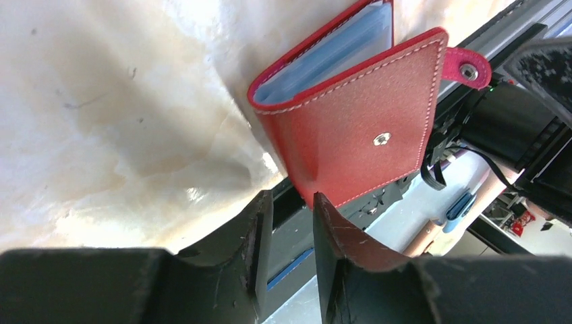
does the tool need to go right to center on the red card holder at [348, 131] yes
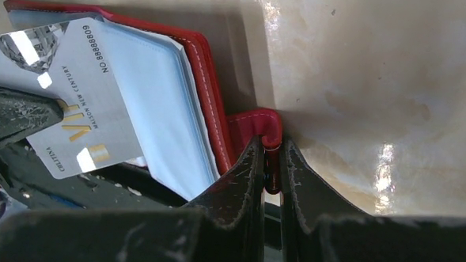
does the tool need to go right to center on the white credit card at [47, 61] no
